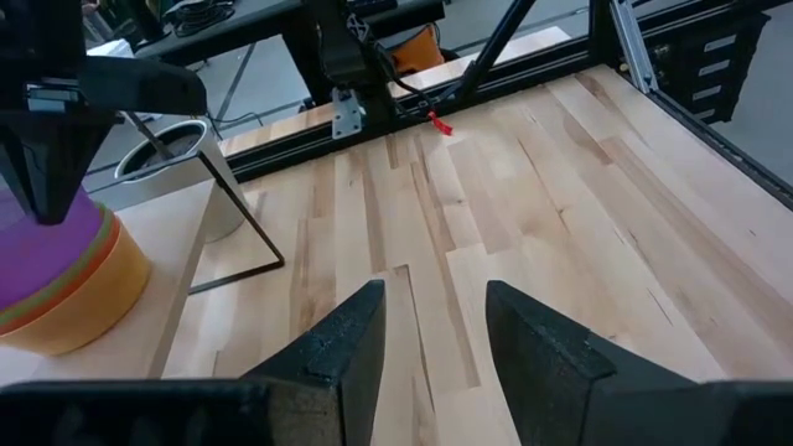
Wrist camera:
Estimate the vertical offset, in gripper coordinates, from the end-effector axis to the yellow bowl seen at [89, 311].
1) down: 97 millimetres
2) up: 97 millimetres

1) down: 97 millimetres

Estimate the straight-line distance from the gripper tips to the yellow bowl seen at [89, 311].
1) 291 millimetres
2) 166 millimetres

1) 291 millimetres

